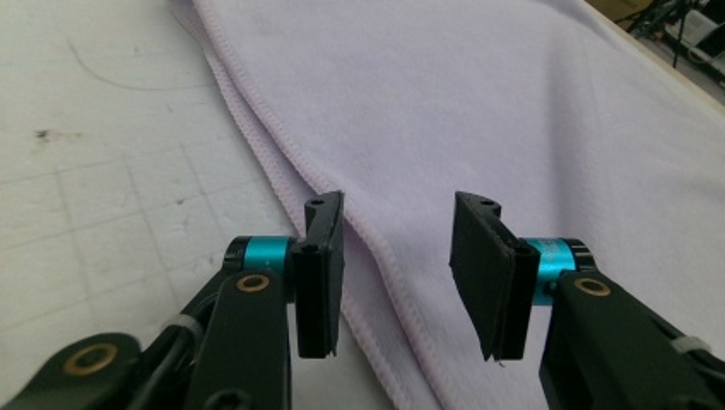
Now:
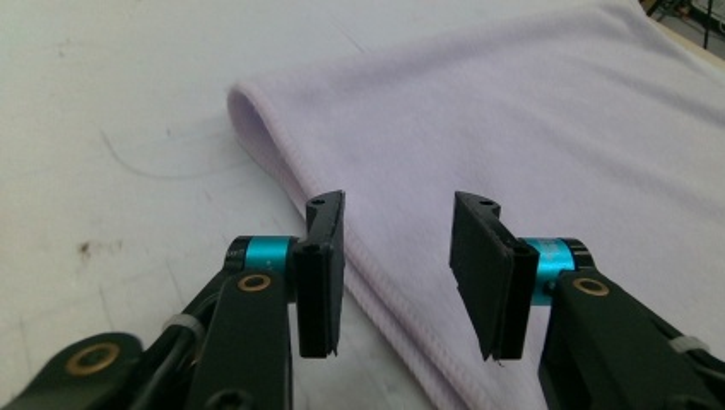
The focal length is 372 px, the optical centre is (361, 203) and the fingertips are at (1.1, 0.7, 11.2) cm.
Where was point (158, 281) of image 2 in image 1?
[114, 170]
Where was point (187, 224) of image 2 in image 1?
[146, 128]
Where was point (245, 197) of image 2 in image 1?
[204, 113]
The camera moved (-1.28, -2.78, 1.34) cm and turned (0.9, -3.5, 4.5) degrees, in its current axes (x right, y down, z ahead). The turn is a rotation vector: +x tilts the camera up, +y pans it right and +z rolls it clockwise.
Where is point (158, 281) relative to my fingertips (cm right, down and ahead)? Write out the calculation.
Match in image 1: (114, 170)
Lens distortion: small
With the camera's turn undone = (114, 170) rotated by (-0.9, 3.5, -4.5) degrees = (144, 195)
Disparity in y = 195 − 281 = -86 px
Pixels from centre = 195 − 203 = -8 px
Depth = (focal length × move down − pixels from centre × move ahead) / disparity = (372 × (-2.78) − (-8) × 1.34) / (-86) = (-1034.16 − (-10.72)) / (-86) = -1023.44 / (-86) = 11.9 cm
Right of the camera = (x − centre x) × depth / focal length = (158 − 361) × 11.9 / 372 = -6.5 cm
Down from the camera = (y − centre y) × depth / focal length = (281 − 203) × 11.9 / 372 = 2.5 cm
Offset = (right, down, depth) − fingertips = (-6.5, 2.5, 11.9) − (1.1, 0.7, 11.2) = (-7.6, 1.8, 0.7) cm
Would the fingertips close on that exact spot? no
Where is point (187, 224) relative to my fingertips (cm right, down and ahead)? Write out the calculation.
Match in image 1: (146, 128)
Lens distortion: small
With the camera's turn undone = (146, 128) rotated by (-0.9, 3.5, -4.5) degrees = (171, 152)
Disparity in y = 152 − 224 = -72 px
Pixels from centre = 152 − 203 = -51 px
Depth = (focal length × move down − pixels from centre × move ahead) / disparity = (372 × (-2.78) − (-51) × 1.34) / (-72) = (-1034.16 − (-68.34)) / (-72) = -965.82 / (-72) = 13.4 cm
Right of the camera = (x − centre x) × depth / focal length = (187 − 361) × 13.4 / 372 = -6.3 cm
Down from the camera = (y − centre y) × depth / focal length = (224 − 203) × 13.4 / 372 = 0.8 cm
Offset = (right, down, depth) − fingertips = (-6.3, 0.8, 13.4) − (1.1, 0.7, 11.2) = (-7.4, 0.1, 2.2) cm
Would the fingertips close on that exact spot? no
